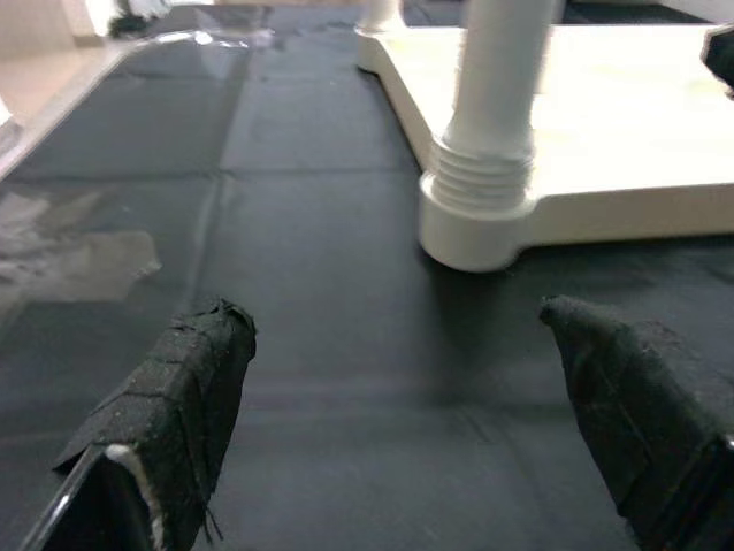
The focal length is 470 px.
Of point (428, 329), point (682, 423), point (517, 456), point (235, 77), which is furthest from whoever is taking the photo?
point (235, 77)

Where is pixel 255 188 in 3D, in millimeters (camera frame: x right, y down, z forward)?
(-77, -60, 315)

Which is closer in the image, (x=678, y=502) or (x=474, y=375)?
(x=678, y=502)

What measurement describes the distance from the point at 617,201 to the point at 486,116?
98mm

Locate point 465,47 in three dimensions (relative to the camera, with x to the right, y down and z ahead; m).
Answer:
(0.044, -0.102, 0.204)

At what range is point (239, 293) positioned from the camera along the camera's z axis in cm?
23.6

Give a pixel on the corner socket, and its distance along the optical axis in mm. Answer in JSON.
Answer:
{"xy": [481, 205], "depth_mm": 225}

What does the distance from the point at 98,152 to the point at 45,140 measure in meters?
0.053

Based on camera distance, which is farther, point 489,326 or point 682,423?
point 489,326

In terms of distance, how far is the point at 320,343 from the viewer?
21.2 centimetres

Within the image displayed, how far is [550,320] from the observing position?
102 mm

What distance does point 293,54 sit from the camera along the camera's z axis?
543mm

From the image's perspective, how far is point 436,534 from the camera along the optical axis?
0.151 meters

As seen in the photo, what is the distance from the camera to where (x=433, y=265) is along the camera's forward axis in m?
0.255

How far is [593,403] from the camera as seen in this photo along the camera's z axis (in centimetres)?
8.5

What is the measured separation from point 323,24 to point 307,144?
1.307ft

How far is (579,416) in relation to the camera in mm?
90

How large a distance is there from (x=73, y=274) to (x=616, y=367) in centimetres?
26.1
